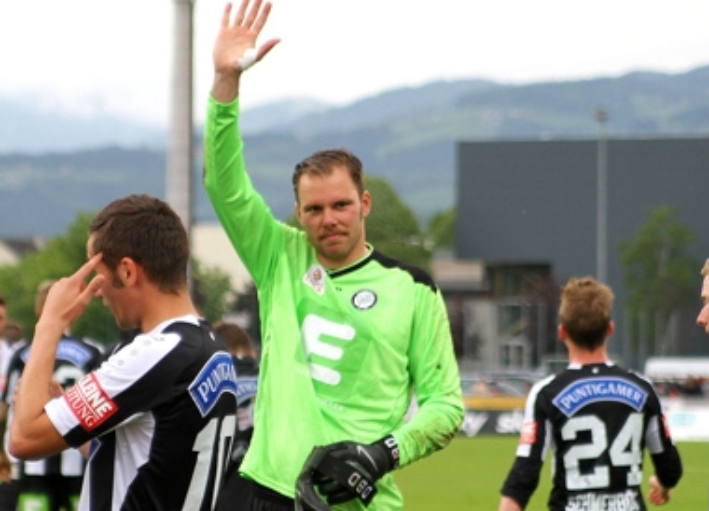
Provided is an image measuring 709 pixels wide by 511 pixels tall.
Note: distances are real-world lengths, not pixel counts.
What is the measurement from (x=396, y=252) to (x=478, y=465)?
46523mm

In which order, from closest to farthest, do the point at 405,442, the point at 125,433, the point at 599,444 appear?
1. the point at 125,433
2. the point at 405,442
3. the point at 599,444

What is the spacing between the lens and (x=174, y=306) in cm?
469

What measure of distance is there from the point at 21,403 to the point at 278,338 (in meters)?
1.43

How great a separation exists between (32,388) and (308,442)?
1.32 m

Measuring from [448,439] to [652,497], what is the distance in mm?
3049

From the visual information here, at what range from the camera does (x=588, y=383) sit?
25.7 ft

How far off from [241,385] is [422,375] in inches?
158

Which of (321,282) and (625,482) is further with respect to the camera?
(625,482)

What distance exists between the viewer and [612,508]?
775cm

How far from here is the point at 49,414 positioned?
446 cm

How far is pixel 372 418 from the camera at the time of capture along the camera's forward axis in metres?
5.59

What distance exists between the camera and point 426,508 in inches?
847

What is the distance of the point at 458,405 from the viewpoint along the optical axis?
5630mm

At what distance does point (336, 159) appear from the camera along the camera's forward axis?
567 centimetres

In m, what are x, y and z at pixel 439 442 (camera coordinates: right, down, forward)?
(0.28, 0.63, 5.49)

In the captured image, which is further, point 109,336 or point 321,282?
point 109,336

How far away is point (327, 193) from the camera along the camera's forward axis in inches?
222

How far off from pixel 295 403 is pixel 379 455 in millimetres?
479

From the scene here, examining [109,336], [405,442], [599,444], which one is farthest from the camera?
[109,336]

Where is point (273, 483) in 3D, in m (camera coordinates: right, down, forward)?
(-0.28, 0.78, 5.59)

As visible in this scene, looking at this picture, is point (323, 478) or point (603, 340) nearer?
point (323, 478)

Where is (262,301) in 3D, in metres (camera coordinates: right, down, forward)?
(-0.33, 0.16, 5.91)
